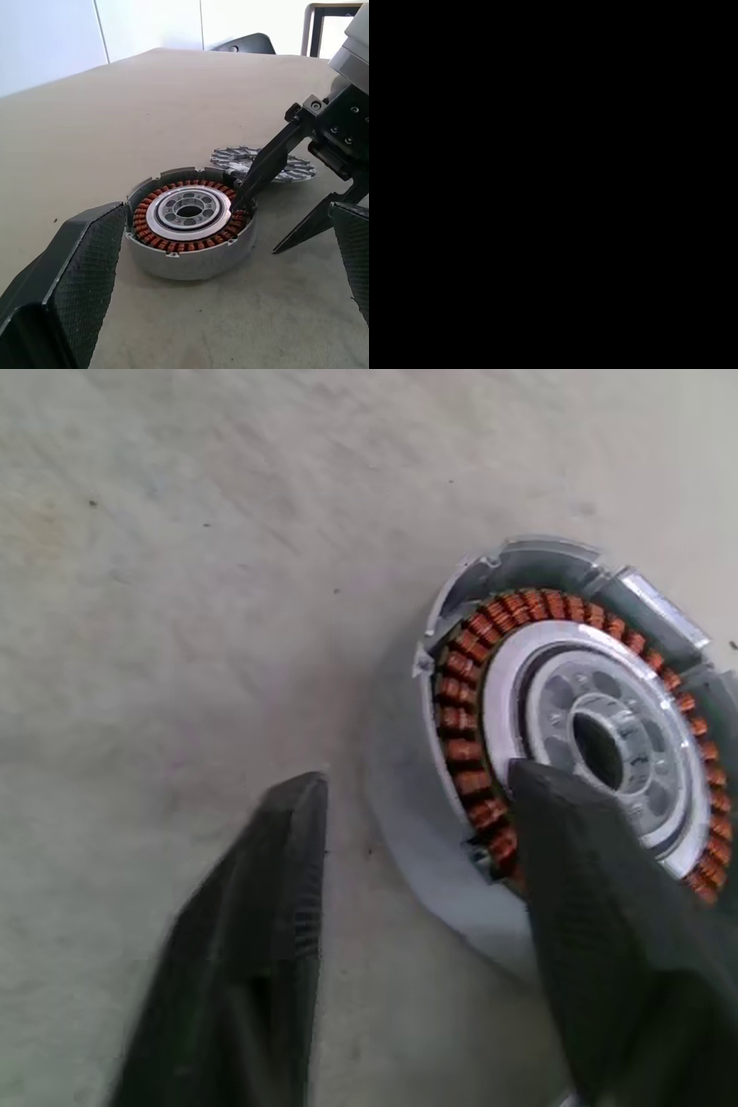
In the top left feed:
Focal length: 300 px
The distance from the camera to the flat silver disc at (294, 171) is 23.9 centimetres.
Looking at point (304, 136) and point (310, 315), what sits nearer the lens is point (310, 315).
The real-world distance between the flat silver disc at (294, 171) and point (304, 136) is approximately 5.7 centimetres.
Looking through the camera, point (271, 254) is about 19.3 centimetres away.
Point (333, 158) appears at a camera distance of 18.0 centimetres.
